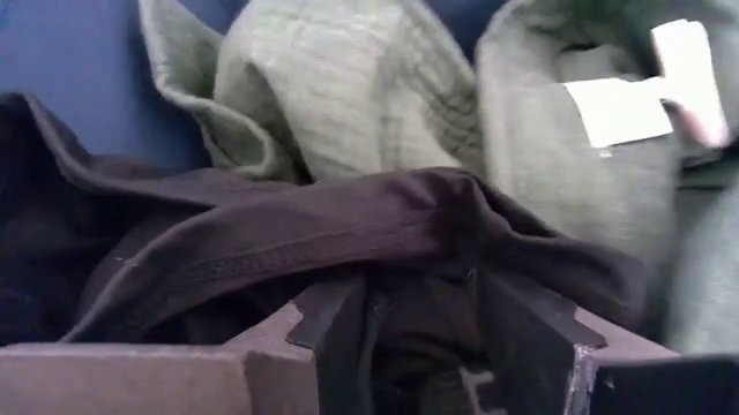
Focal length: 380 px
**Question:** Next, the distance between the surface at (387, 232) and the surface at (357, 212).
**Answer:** 8 millimeters

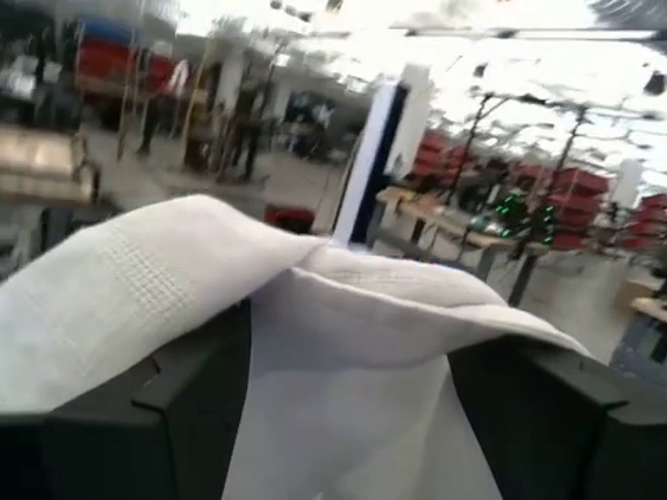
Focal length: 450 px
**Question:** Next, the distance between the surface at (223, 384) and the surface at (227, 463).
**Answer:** 18 millimeters

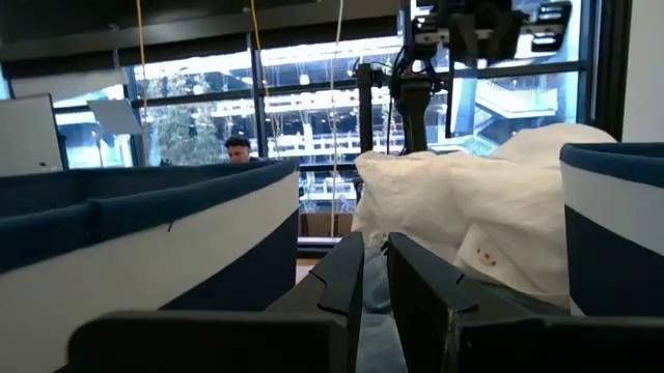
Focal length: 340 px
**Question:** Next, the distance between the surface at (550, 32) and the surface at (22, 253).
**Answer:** 537 millimeters

